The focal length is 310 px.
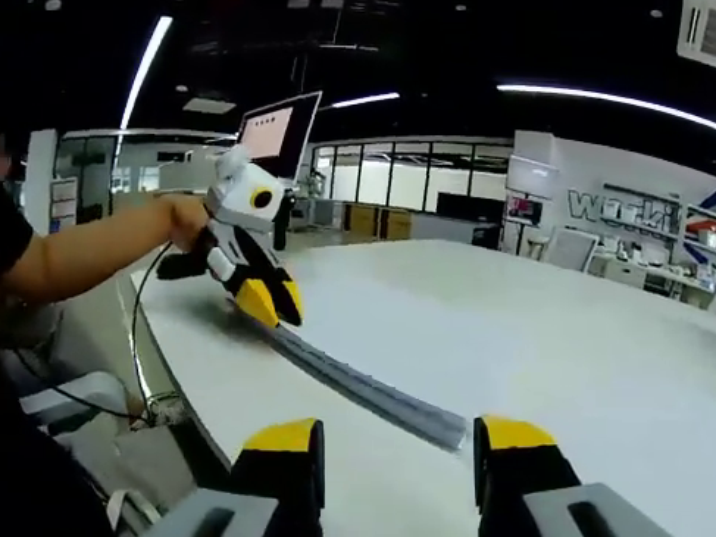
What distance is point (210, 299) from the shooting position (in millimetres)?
397

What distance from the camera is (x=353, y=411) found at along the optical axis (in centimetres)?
20.6

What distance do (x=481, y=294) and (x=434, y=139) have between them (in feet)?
18.599

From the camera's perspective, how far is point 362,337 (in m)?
0.326

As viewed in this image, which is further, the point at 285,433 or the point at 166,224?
the point at 166,224

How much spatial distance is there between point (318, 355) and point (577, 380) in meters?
0.257

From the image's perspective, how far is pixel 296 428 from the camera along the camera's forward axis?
0.094 meters

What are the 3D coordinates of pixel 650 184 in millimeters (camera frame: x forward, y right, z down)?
(3121, 4522, -1465)

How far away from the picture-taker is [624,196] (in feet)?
11.459

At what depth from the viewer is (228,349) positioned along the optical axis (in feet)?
0.897

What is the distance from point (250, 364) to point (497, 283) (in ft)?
1.836

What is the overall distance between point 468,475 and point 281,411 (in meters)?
0.132

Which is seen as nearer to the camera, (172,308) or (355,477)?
(355,477)

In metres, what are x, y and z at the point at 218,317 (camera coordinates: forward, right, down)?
(0.344, -0.169, 0.055)

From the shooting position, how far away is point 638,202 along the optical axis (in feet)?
10.885

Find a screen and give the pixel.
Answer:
[275, 128]

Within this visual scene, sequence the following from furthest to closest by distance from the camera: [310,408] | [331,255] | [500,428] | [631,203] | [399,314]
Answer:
[631,203]
[331,255]
[399,314]
[310,408]
[500,428]

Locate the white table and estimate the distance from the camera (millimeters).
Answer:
[602, 367], 266 millimeters

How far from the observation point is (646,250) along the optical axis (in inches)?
109.37
